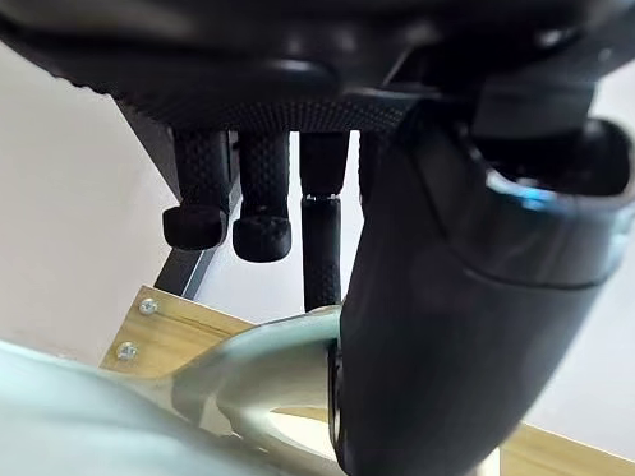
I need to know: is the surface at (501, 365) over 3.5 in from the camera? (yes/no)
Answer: no
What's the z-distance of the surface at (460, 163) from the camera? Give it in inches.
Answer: ~1.9 in
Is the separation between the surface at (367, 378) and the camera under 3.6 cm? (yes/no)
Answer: no
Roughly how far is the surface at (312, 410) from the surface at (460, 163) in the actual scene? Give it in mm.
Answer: ~86 mm
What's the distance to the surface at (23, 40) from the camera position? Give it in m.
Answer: ~0.042 m
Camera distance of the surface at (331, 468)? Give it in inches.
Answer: ~3.7 in
